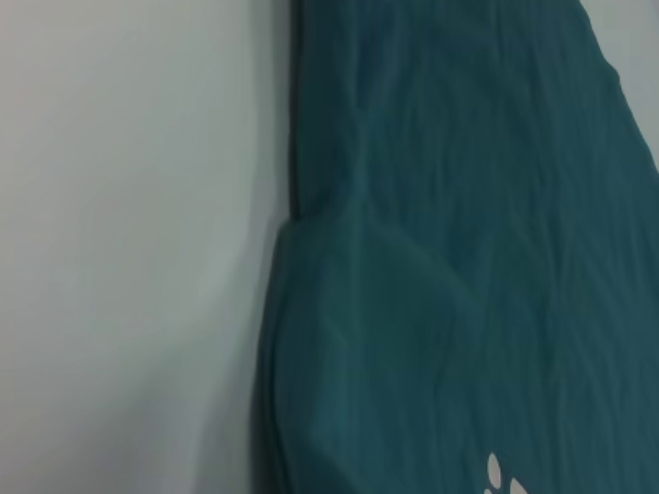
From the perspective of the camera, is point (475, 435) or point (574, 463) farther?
point (574, 463)

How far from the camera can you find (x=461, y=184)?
433 mm

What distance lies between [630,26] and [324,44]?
2.157 ft

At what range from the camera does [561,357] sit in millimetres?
485

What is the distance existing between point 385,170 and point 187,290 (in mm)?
135

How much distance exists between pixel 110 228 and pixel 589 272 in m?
0.397

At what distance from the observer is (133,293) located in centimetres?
22.7

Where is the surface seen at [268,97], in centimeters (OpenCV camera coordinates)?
(-1.9, -4.6, 30.9)

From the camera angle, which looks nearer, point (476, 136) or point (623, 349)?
point (476, 136)

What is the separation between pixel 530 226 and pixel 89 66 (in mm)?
306

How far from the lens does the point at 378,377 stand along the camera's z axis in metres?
0.306

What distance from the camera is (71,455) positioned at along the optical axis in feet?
0.646

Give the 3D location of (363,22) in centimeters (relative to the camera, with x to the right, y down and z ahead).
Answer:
(1.3, -8.5, 38.5)

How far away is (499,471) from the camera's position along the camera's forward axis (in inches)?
15.00

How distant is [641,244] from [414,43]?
0.348 meters

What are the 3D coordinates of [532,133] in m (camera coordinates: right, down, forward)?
(0.110, -0.062, 0.548)

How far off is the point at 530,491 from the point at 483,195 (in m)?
0.133

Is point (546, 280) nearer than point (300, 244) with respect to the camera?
No

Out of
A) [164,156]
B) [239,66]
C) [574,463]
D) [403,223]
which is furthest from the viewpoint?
[574,463]

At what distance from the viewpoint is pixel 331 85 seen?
32.5 centimetres

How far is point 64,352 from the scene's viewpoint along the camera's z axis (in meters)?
0.204

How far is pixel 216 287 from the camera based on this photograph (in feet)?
0.842

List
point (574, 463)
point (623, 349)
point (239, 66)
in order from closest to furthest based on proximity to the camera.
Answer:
1. point (239, 66)
2. point (574, 463)
3. point (623, 349)
